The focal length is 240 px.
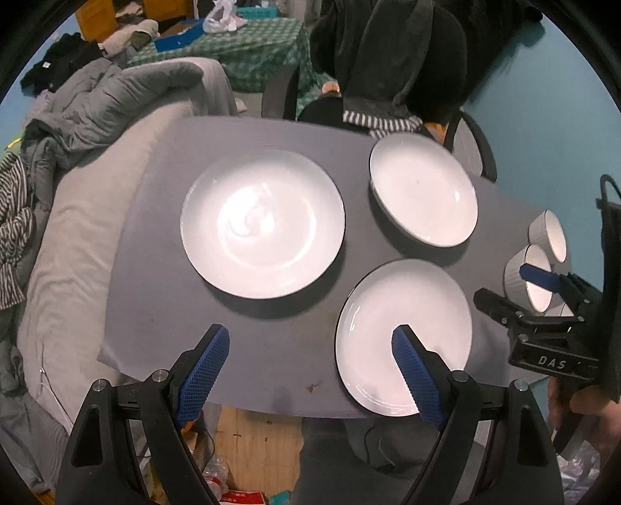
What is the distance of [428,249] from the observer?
0.24 metres

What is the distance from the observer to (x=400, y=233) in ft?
0.79

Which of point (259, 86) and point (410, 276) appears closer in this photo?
point (410, 276)

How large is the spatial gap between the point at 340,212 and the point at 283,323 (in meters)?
0.11

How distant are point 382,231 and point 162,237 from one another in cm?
22.7

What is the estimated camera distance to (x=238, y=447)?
69.7 centimetres

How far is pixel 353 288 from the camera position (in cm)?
21.1

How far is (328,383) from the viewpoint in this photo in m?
0.20

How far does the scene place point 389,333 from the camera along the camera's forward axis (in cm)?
21.3

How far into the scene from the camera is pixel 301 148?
0.823 feet

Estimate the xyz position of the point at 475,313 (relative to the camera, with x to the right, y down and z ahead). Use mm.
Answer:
(198, 62, 231)

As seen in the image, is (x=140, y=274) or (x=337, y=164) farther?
(x=337, y=164)

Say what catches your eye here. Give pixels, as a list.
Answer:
- grey bed (78, 194)

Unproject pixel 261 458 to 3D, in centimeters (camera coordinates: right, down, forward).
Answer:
(-19.1, 77.9, 69.3)

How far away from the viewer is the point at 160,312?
191mm

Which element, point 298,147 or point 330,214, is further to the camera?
point 298,147

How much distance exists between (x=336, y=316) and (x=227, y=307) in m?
0.10

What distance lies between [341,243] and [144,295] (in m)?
0.20
